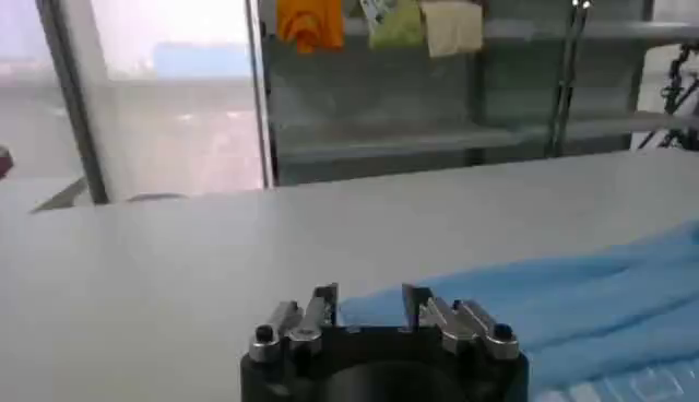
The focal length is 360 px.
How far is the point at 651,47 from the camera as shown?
1.763 metres

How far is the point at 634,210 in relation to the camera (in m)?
0.459

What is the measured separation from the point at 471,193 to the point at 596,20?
5.539ft

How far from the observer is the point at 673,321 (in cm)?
26.0

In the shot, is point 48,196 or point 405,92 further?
point 405,92

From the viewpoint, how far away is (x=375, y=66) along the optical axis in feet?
4.692

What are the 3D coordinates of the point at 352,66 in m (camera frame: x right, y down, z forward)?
(0.006, -0.545, 1.405)

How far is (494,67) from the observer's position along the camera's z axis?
1457mm

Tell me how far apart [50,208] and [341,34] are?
2.611 feet

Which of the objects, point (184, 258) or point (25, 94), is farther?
point (25, 94)

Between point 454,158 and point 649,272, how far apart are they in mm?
1344

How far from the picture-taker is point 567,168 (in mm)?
643

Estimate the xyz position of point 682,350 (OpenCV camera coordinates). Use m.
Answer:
(0.213, 0.093, 0.231)

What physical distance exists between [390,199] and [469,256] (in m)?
0.175

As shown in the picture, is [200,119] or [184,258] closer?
[184,258]

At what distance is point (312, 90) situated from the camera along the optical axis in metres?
1.394

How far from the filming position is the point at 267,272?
1.095 feet
